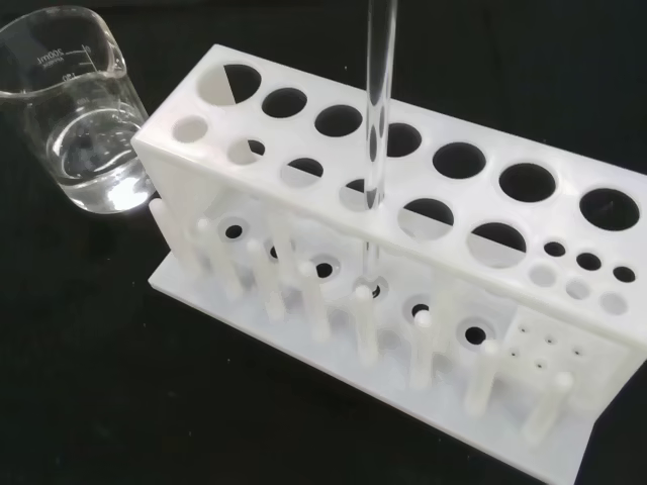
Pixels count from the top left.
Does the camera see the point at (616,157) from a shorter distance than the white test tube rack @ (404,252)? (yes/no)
no
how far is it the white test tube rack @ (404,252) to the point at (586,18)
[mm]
286
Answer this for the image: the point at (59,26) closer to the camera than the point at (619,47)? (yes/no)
yes
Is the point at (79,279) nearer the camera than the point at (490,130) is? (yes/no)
no
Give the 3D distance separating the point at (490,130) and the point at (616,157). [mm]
139
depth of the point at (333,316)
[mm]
314
